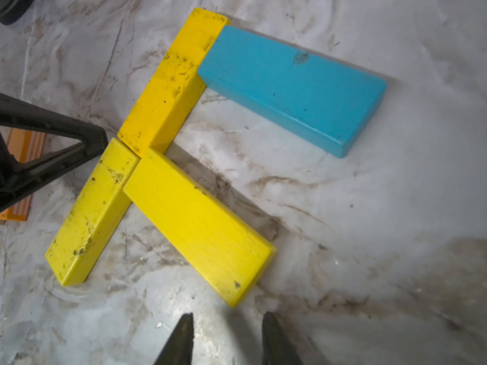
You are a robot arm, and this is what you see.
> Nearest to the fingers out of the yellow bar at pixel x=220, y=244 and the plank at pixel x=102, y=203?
the yellow bar
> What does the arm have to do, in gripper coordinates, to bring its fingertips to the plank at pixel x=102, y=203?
left 78 mm, up 24 mm and forward 58 mm
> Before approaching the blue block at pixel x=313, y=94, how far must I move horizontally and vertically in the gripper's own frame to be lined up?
right 36 mm and up 82 mm
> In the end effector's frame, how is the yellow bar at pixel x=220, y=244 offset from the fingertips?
left 4 mm, up 25 mm and forward 19 mm
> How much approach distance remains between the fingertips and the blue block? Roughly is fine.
43 mm
